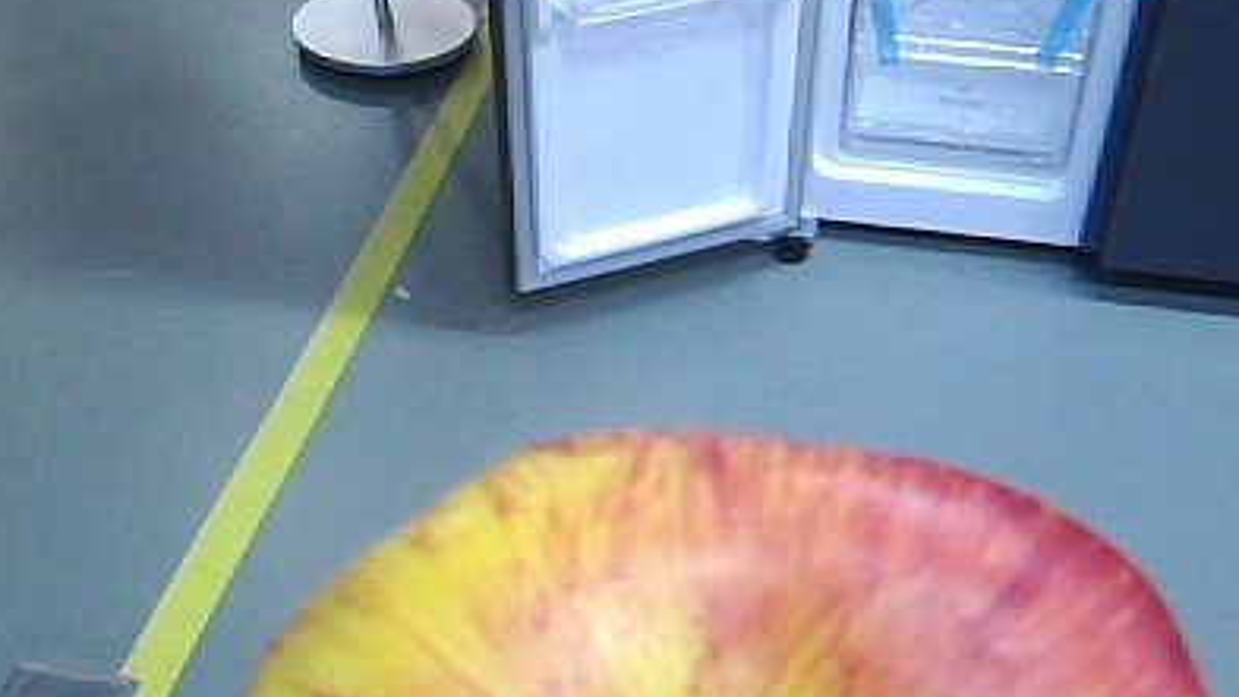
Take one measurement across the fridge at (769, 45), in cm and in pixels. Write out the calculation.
True span ≈ 75.2 cm
Edge pixels: (496, 45), (1127, 45)
Apparent span = 1127 - 496 = 631 px
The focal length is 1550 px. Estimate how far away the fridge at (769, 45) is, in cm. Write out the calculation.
Depth = focal length * true span / apparent span = 1550 * 75.2 / 631 = 184.7 cm
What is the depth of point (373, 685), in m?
0.09
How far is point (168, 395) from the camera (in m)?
1.77
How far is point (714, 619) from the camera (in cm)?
9.6
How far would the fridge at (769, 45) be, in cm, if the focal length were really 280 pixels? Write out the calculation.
Depth = focal length * true span / apparent span = 280 * 75.2 / 631 = 33.4 cm
